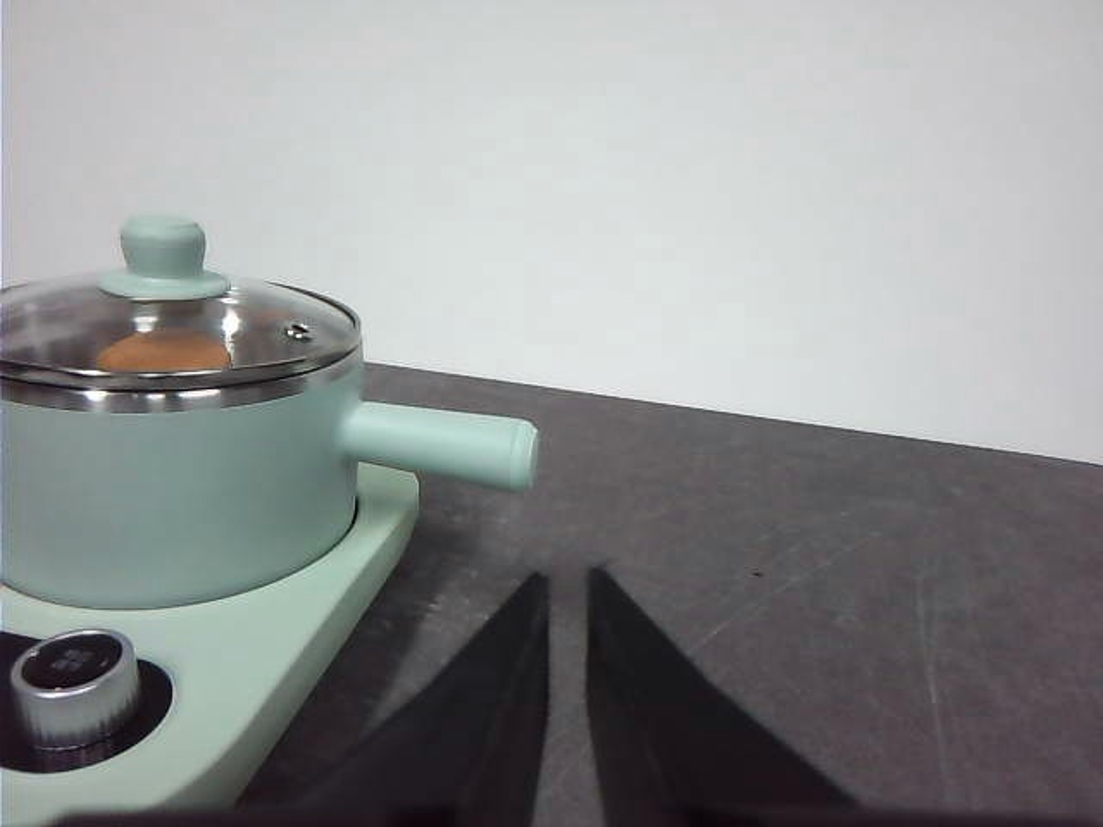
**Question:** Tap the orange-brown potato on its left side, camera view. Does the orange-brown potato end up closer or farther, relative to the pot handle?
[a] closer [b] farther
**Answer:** a

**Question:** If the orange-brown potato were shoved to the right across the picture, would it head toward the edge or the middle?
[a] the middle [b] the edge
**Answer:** a

